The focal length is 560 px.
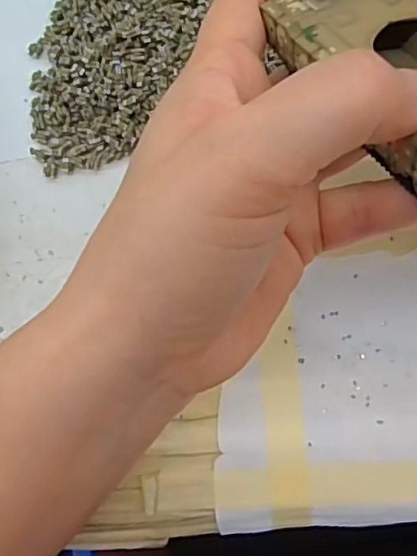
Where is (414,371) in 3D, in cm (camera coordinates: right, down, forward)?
(8.0, 3.7, 21.6)

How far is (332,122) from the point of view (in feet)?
0.368

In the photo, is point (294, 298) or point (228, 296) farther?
point (294, 298)

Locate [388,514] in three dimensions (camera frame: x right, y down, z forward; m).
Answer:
(0.070, 0.092, 0.217)

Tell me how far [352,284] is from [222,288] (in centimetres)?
11.3

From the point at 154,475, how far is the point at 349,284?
107 mm

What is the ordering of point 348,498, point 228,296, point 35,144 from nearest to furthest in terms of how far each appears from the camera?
point 228,296 < point 348,498 < point 35,144

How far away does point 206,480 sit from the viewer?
8.65 inches

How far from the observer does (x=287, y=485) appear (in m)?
0.217

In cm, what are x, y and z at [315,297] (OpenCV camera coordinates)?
(4.3, 0.8, 22.5)

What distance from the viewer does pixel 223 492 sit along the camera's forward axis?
219 mm

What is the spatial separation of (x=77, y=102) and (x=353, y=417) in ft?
0.562

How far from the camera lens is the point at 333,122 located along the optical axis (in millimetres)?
112

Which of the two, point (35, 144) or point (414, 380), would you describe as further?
point (35, 144)

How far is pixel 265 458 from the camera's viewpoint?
0.218 metres

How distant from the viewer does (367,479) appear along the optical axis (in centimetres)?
21.5

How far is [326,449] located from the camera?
217 millimetres

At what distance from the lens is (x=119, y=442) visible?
6.19 inches

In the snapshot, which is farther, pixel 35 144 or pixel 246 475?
pixel 35 144

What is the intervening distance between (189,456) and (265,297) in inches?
3.50

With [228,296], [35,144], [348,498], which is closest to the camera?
[228,296]

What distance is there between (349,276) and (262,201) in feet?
0.393
